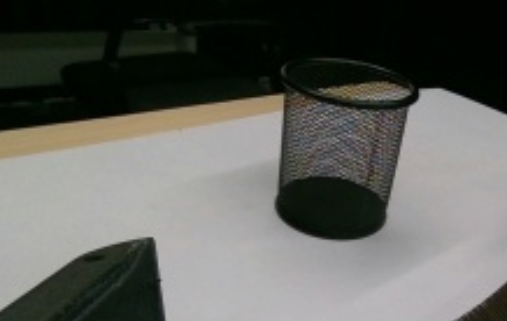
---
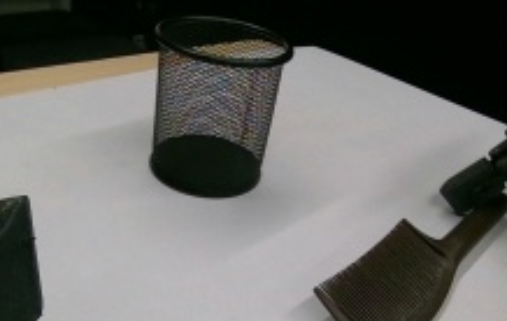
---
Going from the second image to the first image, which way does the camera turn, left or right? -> left
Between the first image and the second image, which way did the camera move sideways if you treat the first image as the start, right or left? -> right
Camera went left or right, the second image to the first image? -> left
